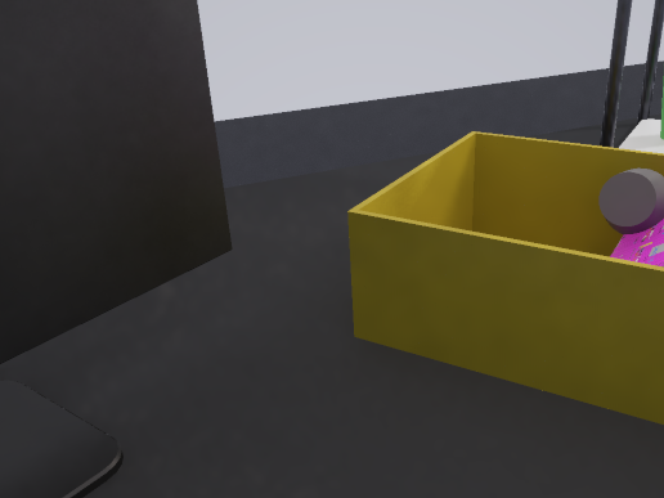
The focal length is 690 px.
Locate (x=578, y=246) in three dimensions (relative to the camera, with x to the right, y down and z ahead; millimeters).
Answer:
(266, -3, 732)

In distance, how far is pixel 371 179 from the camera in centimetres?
99.4

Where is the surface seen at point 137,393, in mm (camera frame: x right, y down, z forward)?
(-155, 115, 558)

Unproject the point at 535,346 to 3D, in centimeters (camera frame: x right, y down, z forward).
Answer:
(15.5, 7.4, 51.3)

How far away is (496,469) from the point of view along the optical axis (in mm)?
451

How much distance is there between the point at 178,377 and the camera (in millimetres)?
573

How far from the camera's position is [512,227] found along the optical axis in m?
0.767

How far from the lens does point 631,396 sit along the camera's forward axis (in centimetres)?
48.4

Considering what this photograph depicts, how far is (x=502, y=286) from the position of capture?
509mm

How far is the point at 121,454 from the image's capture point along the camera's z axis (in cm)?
48.1

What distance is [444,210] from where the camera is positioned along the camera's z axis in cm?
71.7

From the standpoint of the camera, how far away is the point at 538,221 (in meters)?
0.747
